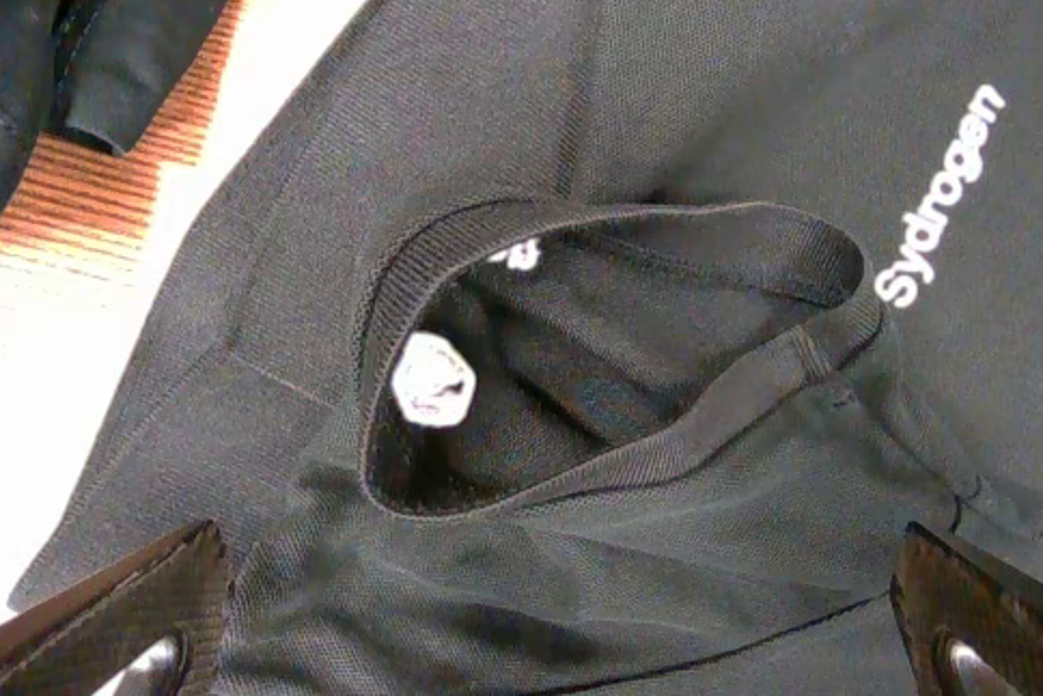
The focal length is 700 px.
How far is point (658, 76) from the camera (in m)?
0.169
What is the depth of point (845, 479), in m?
0.167
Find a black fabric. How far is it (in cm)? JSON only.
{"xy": [46, 18], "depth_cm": 13.0}
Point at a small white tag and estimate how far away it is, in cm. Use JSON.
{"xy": [434, 376], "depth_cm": 12.9}
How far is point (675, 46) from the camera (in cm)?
17.0
